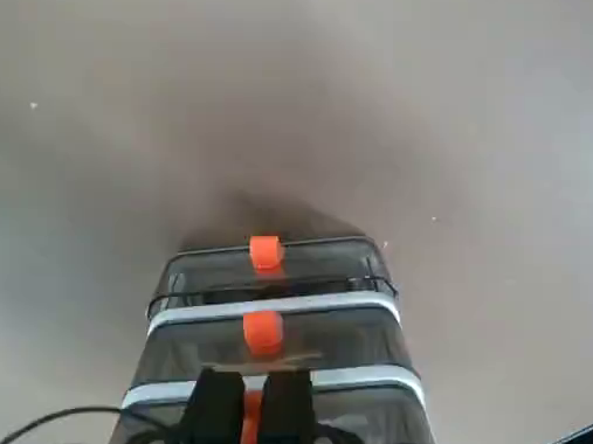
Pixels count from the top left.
### Guess how far the spot at (39, 437) is from the lens.
Approximately 0.360 m.

### Estimate how far from the lens the spot at (511, 352) is.
Approximately 0.318 m.

### Which one is more in the foreground, the spot at (0, 206) or the spot at (47, 409)?
The spot at (0, 206).

